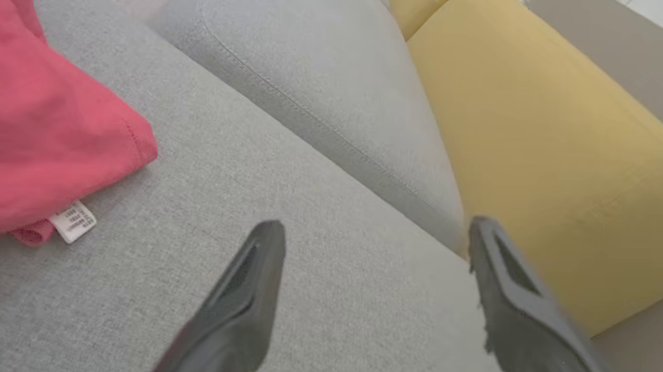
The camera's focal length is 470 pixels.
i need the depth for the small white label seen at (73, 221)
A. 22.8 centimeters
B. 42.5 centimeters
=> A
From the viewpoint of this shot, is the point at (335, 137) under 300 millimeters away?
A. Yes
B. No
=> B
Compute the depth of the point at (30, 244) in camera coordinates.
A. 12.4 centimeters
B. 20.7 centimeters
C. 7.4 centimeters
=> B
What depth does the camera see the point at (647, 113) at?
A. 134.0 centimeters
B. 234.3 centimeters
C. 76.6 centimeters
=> C
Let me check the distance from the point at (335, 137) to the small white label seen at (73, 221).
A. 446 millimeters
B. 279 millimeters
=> A
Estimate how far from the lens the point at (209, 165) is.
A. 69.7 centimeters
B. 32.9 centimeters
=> B
